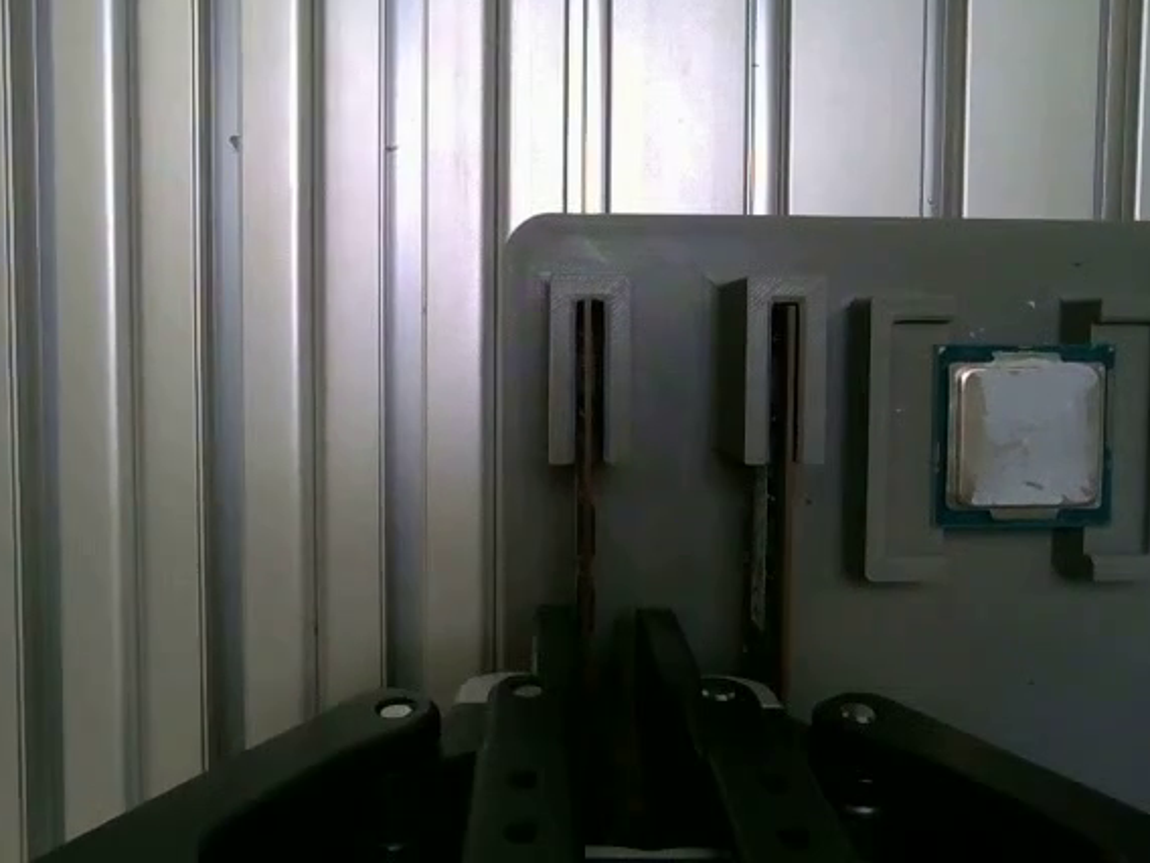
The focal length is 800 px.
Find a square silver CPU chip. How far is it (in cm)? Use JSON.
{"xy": [1023, 442], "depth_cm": 15.7}
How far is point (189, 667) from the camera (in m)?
0.176
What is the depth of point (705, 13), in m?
0.172
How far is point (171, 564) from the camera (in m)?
0.175
